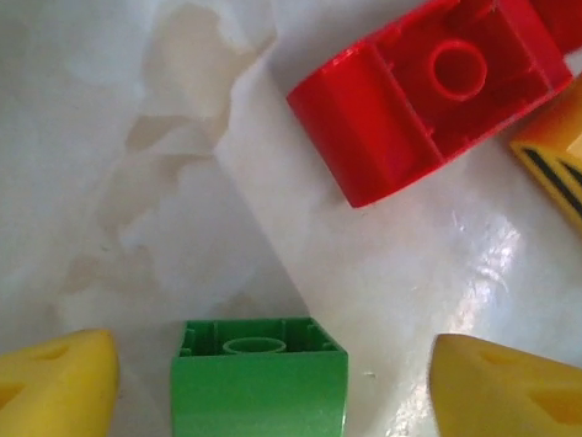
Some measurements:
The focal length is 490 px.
**Which is safer from a crop that removes the top part of the photo, the red lego at (457, 69) or the green brick at (257, 385)?**
the green brick

**Sweeping right in the camera image, does the gripper travel away from or toward the red lego at (457, 69)?**
toward

**If you tore the picture into two strips with a vertical tear separating the green brick at (257, 385) from the red lego at (457, 69), which strip would the red lego at (457, 69) be on, the left or right strip?**
right

